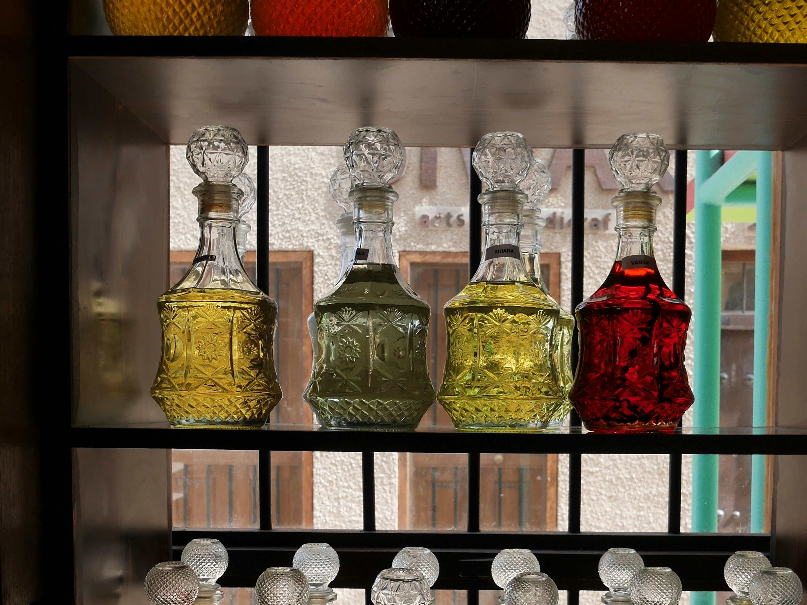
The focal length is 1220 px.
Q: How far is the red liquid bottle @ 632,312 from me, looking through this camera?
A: Roughly 100.4 cm.
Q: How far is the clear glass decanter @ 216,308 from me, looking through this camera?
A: Roughly 101.0 cm.
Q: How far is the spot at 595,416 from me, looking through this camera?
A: Roughly 101.6 cm.
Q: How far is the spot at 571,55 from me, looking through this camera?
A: Roughly 95.7 cm.
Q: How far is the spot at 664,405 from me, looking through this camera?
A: Roughly 101.3 cm.
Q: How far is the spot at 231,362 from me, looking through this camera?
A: Roughly 101.3 cm.
